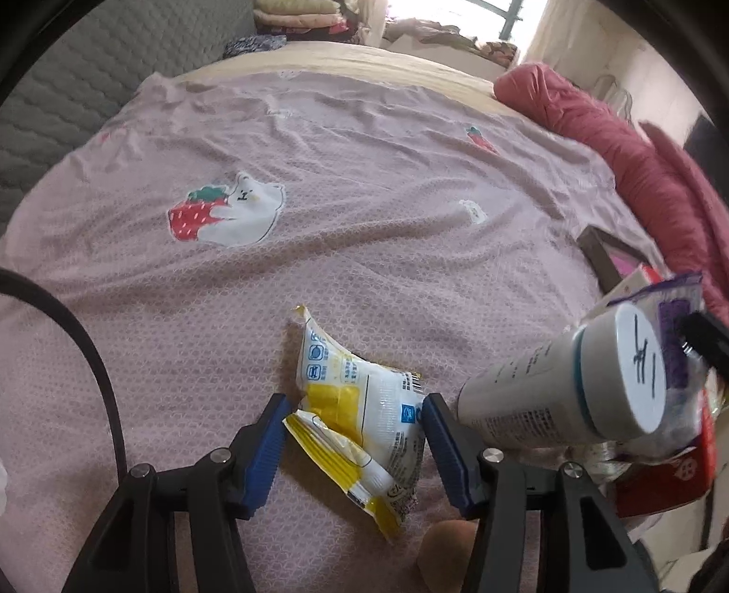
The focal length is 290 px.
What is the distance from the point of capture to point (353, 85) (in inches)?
16.02

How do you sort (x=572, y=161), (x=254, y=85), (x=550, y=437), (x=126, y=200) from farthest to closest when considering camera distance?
1. (x=572, y=161)
2. (x=254, y=85)
3. (x=126, y=200)
4. (x=550, y=437)

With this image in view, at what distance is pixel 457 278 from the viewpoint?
197mm

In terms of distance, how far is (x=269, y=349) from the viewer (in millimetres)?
135

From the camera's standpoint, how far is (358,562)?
8.4cm

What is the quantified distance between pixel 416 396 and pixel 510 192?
0.30m

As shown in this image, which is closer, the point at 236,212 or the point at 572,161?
the point at 236,212

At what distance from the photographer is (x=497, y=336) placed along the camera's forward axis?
177 millimetres

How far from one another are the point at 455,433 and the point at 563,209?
1.244ft

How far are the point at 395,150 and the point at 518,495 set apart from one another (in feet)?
1.07

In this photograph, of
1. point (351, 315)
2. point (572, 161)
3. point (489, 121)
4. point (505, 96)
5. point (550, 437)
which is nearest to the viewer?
point (550, 437)

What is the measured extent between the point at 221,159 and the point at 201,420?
0.767 feet

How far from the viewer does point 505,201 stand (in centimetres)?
28.9

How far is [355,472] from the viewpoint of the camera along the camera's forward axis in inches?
3.65

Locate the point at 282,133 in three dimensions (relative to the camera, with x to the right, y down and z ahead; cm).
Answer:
(-9.1, -18.8, 28.2)

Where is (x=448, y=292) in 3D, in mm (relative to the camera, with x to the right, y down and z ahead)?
(56, -3, 185)

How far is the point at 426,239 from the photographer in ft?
0.68

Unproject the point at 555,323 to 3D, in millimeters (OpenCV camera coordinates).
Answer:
(156, 19, 197)

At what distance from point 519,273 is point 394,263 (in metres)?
0.12

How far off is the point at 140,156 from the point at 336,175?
227mm

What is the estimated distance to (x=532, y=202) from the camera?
0.31 meters

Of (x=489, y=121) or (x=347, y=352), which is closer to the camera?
(x=347, y=352)

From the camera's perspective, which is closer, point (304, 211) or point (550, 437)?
point (550, 437)
